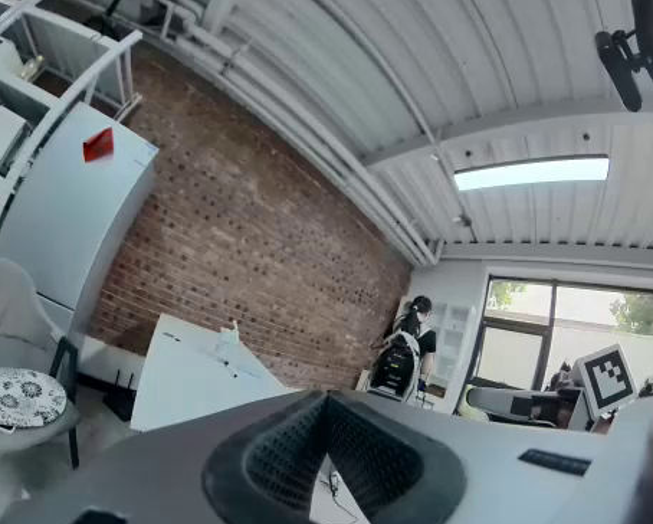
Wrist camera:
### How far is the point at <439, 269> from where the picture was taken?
3.15 m

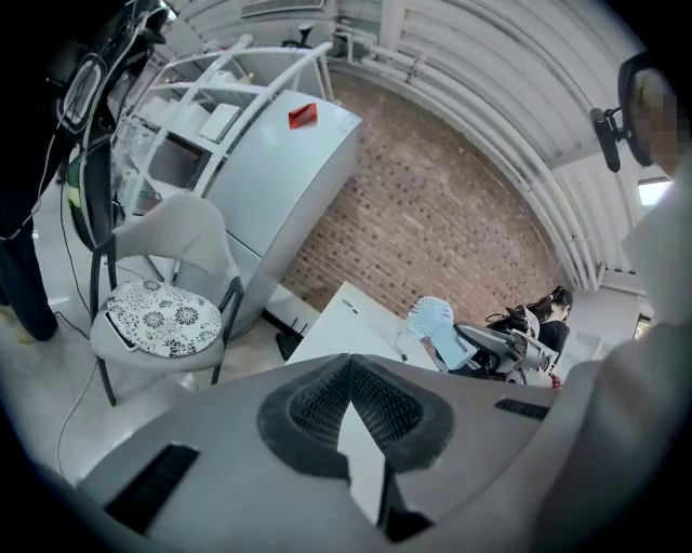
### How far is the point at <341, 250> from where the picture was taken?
1.32 m

